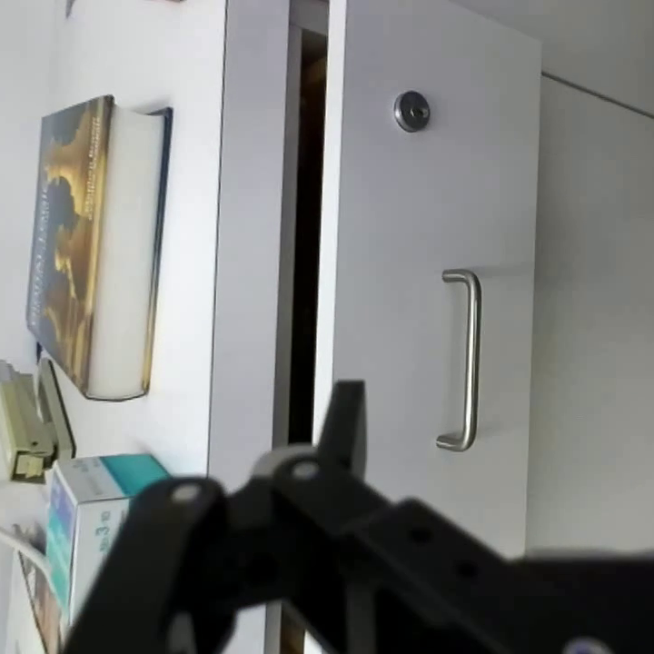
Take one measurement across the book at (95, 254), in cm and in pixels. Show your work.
True size ≈ 19.5 cm
Edge pixels: (84, 394), (108, 96)
Apparent size = √((108 − 84)² + (394 − 96)²) = 299 px
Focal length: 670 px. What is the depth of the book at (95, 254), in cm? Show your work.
Distance = focal length × true size ÷ apparent size = 670 × 19.5 ÷ 299 = 43.7 cm
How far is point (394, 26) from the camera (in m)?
0.40
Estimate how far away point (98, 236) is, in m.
0.43
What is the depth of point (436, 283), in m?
0.41
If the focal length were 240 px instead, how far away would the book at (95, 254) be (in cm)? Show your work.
Distance = focal length × true size ÷ apparent size = 240 × 19.5 ÷ 299 = 15.7 cm
